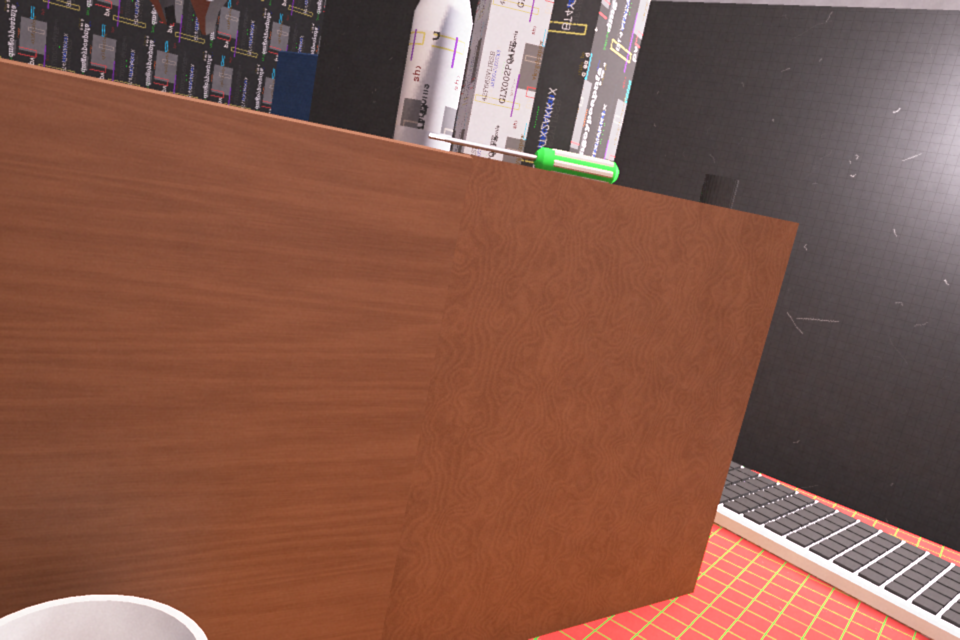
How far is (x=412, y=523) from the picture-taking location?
347mm

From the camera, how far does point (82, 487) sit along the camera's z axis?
0.840 ft

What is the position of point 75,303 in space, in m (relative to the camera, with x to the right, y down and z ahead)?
(-0.132, -0.005, 0.239)

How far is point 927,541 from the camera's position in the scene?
0.682 metres

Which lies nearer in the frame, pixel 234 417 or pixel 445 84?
pixel 234 417

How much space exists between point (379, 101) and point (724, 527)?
0.868 meters

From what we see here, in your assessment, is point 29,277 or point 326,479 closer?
point 29,277

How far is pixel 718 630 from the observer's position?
18.43 inches

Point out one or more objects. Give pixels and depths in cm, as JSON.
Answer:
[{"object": "keyboard", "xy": [844, 553], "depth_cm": 57.9}]

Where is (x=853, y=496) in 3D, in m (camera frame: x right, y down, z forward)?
(0.408, 0.193, 0.798)

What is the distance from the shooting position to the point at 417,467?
1.113 ft

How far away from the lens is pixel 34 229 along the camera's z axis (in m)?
0.228

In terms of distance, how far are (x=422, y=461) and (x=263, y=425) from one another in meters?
0.084

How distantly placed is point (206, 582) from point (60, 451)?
7.9 centimetres

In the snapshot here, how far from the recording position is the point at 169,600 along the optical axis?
0.284 m

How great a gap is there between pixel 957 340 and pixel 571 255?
0.578 m

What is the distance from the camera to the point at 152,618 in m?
0.247

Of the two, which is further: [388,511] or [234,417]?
[388,511]
